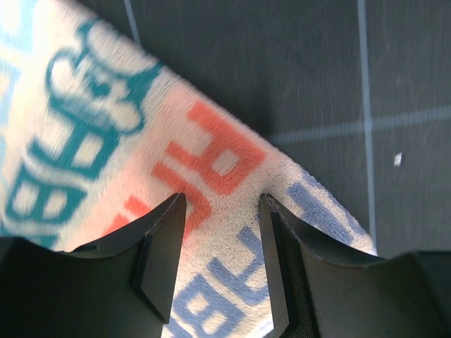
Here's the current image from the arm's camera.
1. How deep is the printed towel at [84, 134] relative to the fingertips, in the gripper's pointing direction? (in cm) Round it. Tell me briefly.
About 3 centimetres along the axis.
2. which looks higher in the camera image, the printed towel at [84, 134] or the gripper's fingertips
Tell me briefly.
The printed towel at [84, 134] is higher in the camera image.
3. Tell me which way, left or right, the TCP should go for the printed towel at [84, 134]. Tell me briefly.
Pretty sure it's left.
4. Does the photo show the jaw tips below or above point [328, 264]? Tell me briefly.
The jaw tips appear above point [328, 264] in the photo.
